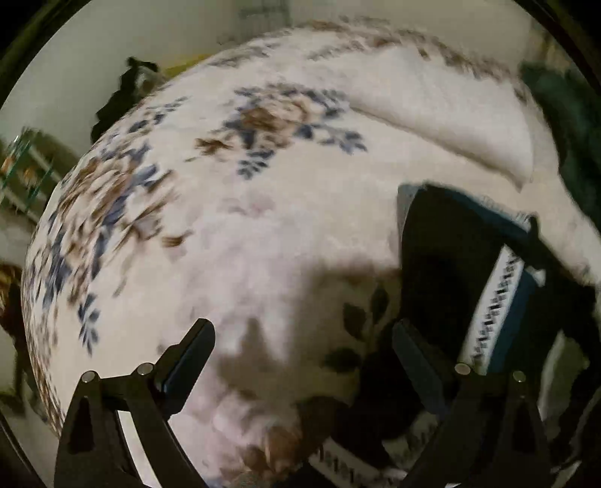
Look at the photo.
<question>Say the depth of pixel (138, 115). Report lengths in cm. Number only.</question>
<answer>35.5</answer>
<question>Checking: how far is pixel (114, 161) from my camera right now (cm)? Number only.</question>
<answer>27.5</answer>
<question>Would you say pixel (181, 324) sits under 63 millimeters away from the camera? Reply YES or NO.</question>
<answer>NO</answer>
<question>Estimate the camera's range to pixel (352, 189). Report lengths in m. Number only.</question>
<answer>0.190</answer>
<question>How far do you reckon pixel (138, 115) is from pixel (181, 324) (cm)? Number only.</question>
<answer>50.2</answer>
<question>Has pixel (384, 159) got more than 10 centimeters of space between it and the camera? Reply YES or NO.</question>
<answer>YES</answer>
